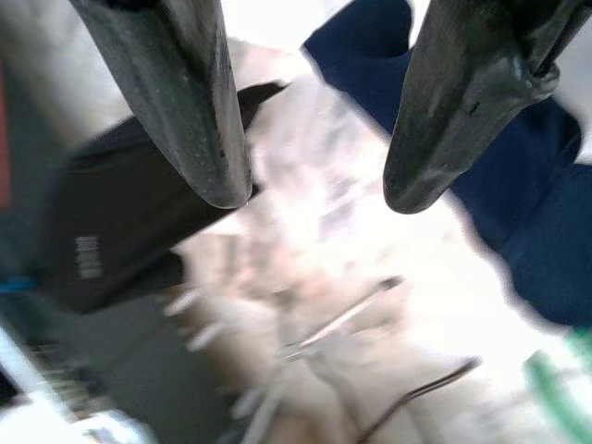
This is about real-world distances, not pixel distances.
### how far is it point (327, 152) to point (206, 151)
roughly 0.983 m

### Of point (479, 118) and point (393, 147), which lies nearer to the camera?
point (479, 118)

### From where this photo was taken, how far away is point (206, 151)?
roughly 0.067 m

